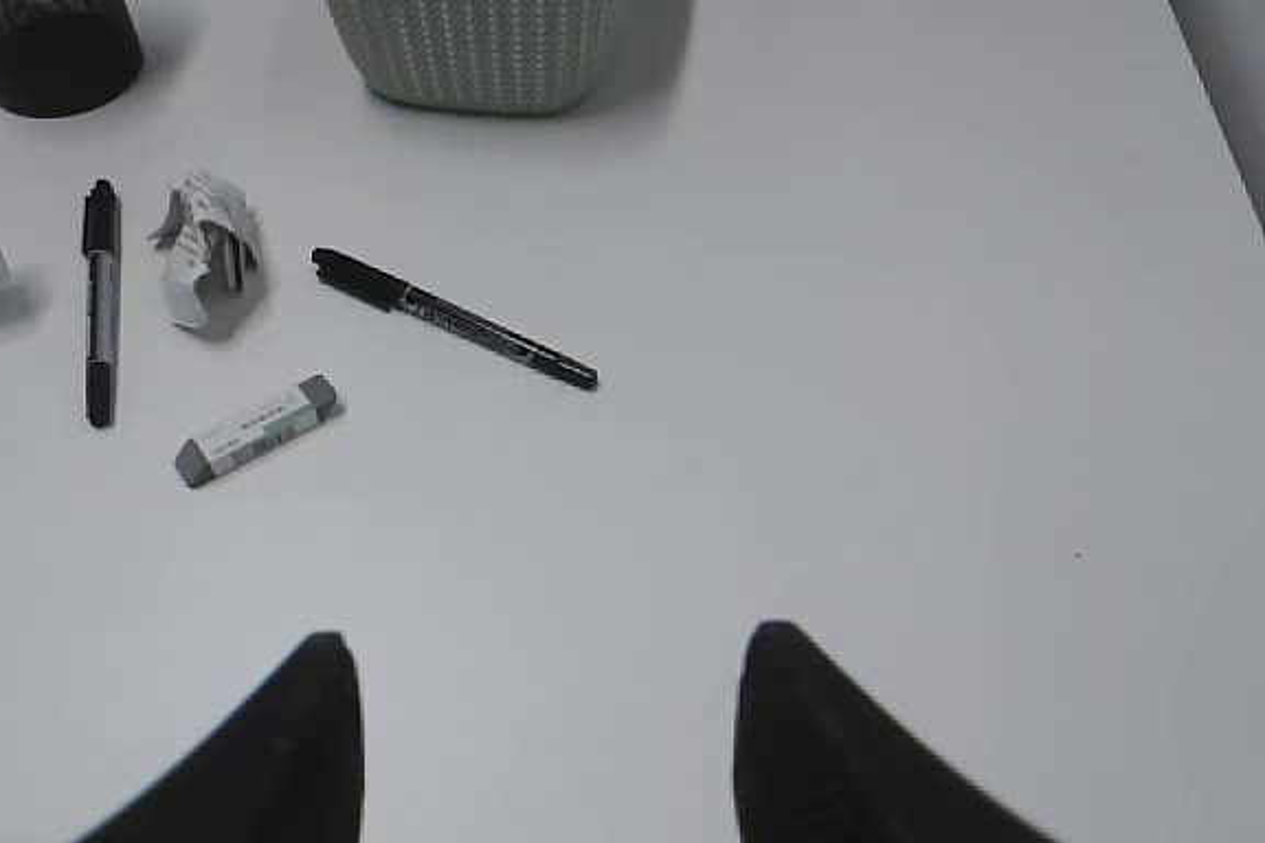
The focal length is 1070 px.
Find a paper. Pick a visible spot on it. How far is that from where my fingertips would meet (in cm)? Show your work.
Where the fingertips would meet: at (556, 711), depth ~ 12.1 cm
Paper: at (207, 231), depth ~ 43.2 cm
Ahead = object depth - fingertip depth = 43.2 - 12.1 = 31.1 cm
Right of the fingertips ~ -14.2 cm
Down from the fingertips ~ -12.7 cm
Total distance = sqrt(ahead**2 + right**2 + down**2) = sqrt(31.1**2 + (-14.2)**2 + (-12.7)**2) = 36.5 cm
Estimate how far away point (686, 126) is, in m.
0.52
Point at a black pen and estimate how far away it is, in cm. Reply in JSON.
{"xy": [383, 290], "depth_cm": 45.3}
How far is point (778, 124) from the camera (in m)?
0.52
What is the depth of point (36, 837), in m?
0.33
